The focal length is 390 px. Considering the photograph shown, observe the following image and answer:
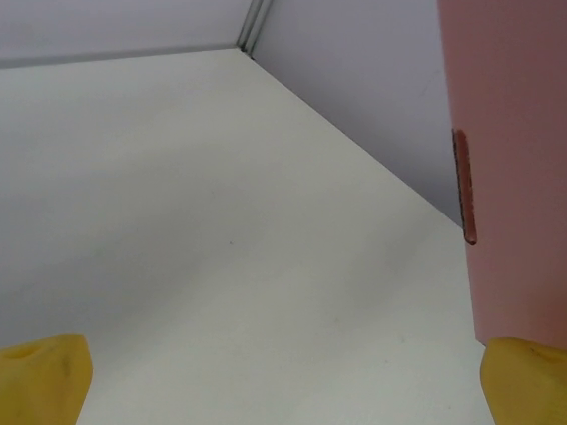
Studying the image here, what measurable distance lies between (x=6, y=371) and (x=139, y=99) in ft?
1.680

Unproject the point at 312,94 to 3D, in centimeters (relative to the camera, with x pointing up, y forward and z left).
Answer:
(25.3, 83.7, -6.3)

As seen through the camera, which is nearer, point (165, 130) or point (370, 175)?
point (165, 130)

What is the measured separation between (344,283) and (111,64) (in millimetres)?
444

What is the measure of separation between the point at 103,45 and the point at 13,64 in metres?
0.150

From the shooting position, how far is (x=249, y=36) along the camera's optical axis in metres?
0.862

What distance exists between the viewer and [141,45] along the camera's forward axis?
0.649 meters

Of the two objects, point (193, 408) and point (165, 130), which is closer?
point (193, 408)

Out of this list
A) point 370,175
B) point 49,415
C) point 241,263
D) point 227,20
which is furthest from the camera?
point 227,20

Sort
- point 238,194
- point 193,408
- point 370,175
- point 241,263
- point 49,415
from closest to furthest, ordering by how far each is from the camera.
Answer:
point 49,415 < point 193,408 < point 241,263 < point 238,194 < point 370,175

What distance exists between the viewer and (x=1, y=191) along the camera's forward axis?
34.3 centimetres

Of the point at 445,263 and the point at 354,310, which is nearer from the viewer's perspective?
the point at 354,310

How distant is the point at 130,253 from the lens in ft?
1.177

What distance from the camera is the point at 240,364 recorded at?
0.334 meters

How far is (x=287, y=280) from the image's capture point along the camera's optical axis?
0.422 meters

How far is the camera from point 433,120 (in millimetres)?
711

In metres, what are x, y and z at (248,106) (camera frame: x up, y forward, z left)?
(0.175, 0.642, 0.058)

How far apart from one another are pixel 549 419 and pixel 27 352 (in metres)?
0.102

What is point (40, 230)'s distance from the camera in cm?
33.4

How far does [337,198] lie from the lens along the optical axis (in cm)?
57.4

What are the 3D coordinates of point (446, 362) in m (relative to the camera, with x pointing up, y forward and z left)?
(-0.170, 0.443, -0.184)

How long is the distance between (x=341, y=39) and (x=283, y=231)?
18.71 inches

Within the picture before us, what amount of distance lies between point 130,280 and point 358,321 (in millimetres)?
240
